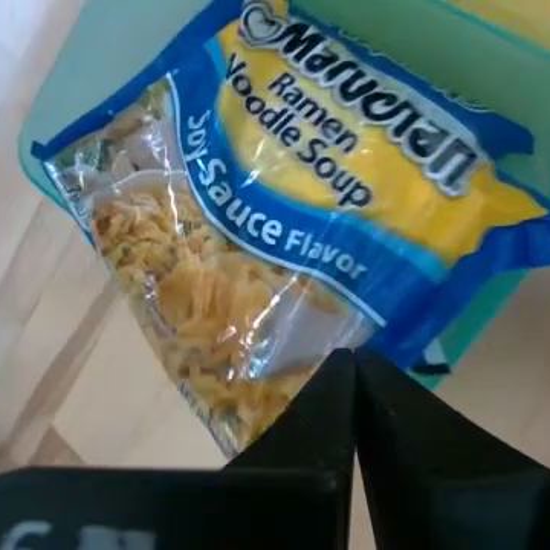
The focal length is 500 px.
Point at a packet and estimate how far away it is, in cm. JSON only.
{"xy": [301, 214], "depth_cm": 14.6}
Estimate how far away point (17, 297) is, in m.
0.300
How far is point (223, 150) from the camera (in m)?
0.160
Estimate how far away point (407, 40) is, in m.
0.217
